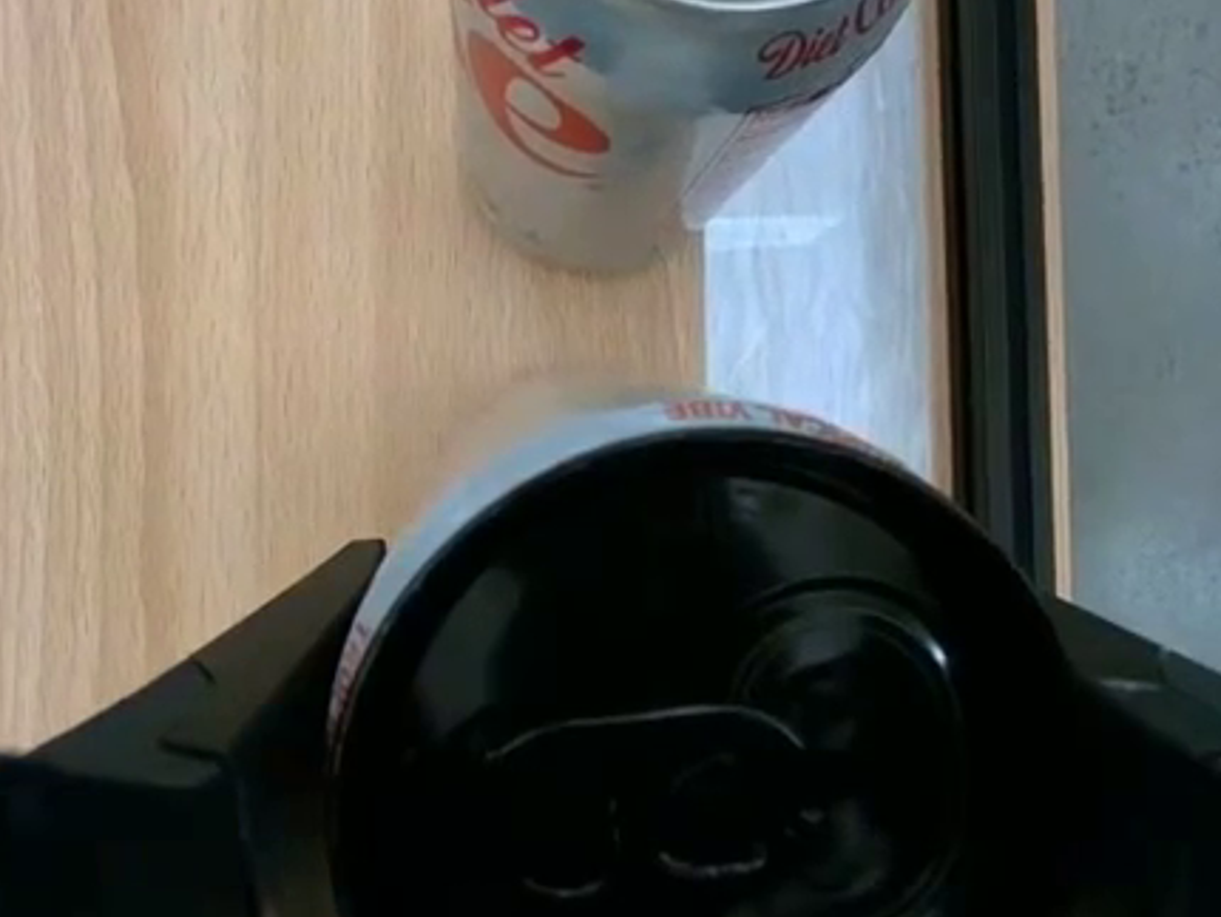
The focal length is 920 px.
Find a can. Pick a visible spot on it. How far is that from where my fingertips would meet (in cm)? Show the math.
Where the fingertips would meet: pixel (641, 600), depth: about 10.9 cm
Can: pixel (699, 702), depth: about 7.2 cm
Ahead = object depth - fingertip depth = 7.2 - 10.9 = -3.7 cm
Right of the fingertips: about 0.1 cm
Down from the fingertips: about 0.2 cm
Distance = sqrt(ahead^2 + right^2 + down^2) = sqrt((-3.7)^2 + 0.1^2 + 0.2^2) = 3.7 cm
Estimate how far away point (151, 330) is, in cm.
22.3
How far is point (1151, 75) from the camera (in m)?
1.10
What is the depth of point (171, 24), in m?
0.23
